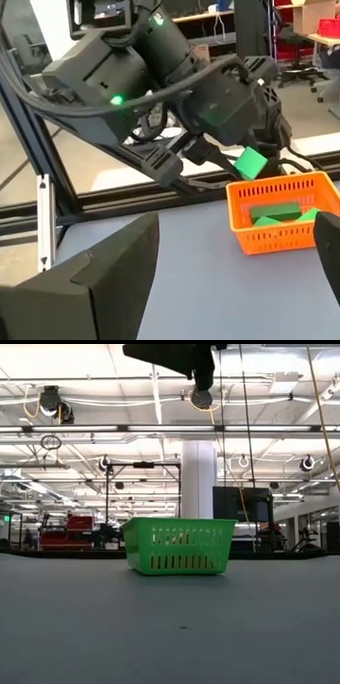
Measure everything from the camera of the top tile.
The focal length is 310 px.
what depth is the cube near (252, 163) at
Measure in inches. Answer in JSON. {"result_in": 14.3}
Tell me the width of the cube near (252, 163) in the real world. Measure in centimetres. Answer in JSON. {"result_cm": 3.2}
